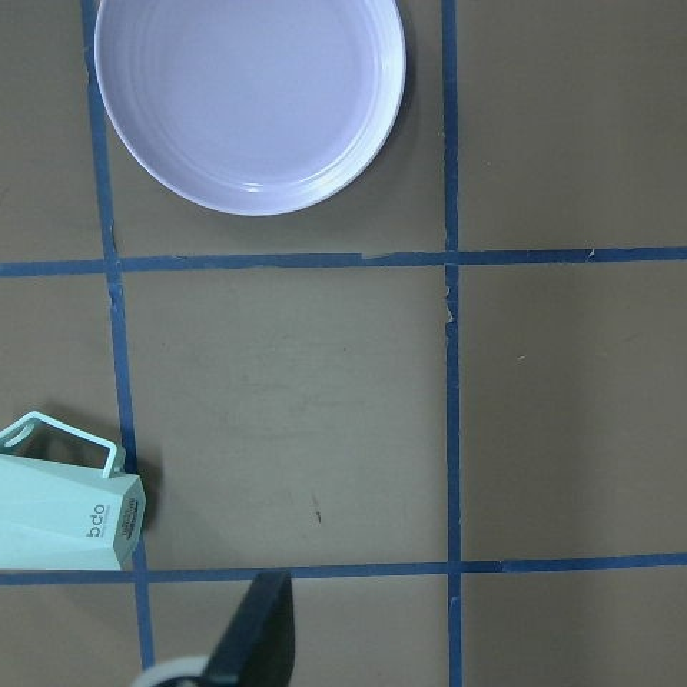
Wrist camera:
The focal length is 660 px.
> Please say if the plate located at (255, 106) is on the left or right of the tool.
Left
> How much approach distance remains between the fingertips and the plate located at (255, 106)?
12.5 in
